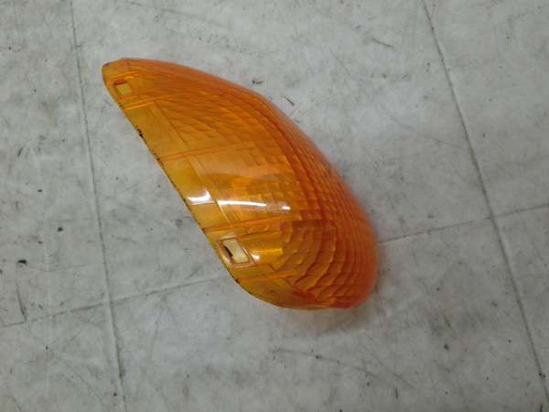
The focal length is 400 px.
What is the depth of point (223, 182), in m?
0.243
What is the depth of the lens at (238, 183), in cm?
27.9
